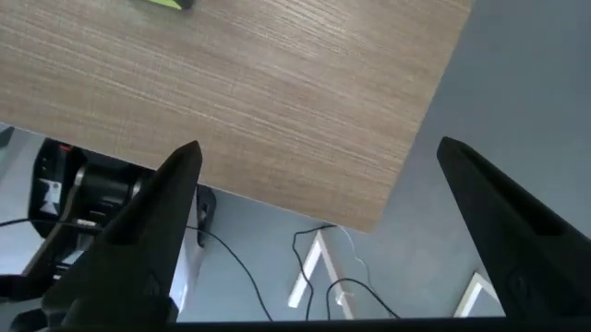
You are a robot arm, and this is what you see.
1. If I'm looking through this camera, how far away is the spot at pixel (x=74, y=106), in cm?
26.5 cm.
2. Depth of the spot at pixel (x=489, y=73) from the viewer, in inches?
40.6 in.
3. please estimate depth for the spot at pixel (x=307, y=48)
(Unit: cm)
27.4 cm.
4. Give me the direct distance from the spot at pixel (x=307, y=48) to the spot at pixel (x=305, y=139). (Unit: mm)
84 mm.
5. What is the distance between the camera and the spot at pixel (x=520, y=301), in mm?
77 mm.
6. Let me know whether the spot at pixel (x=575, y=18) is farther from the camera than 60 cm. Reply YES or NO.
YES.
